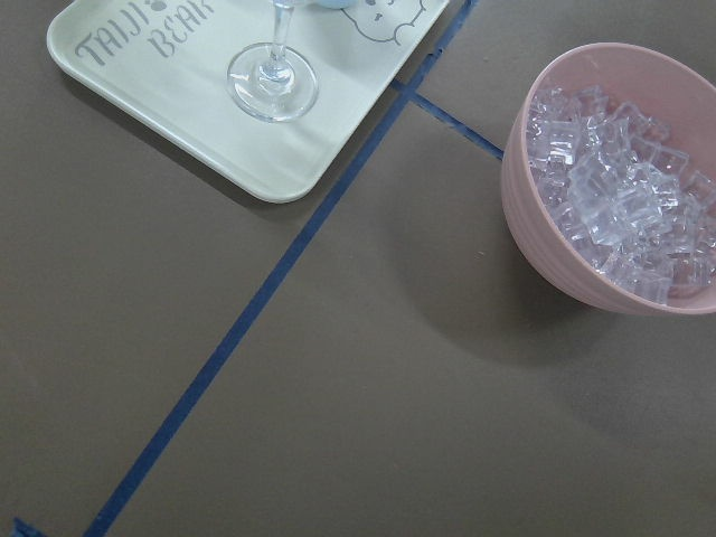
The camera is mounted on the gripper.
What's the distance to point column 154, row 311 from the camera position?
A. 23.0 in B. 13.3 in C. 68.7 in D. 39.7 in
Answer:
B
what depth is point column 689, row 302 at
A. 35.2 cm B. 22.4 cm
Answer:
A
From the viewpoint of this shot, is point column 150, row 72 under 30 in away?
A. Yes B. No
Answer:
A
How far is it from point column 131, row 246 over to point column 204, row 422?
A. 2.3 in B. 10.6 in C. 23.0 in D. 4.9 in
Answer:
D
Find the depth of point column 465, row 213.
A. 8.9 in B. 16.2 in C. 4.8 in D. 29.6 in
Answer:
B
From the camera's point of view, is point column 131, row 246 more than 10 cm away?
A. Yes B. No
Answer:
A
